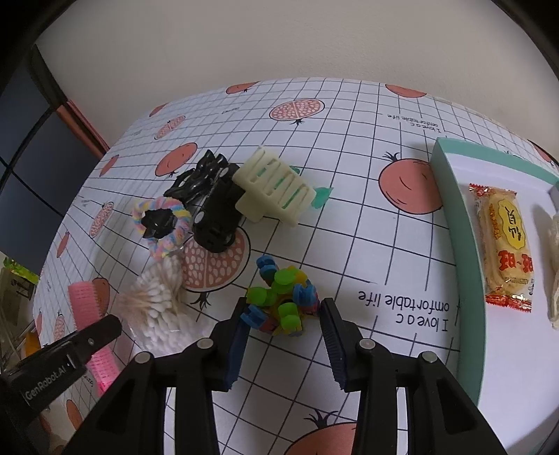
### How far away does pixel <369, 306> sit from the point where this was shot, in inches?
4.8 in

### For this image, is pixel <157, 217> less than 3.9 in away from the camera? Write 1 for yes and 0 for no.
0

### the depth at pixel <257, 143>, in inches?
8.6 in

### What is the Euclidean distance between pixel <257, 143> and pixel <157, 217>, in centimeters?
13.2 cm

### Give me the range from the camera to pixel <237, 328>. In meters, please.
0.089 m

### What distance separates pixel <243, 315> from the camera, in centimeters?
9.7 cm

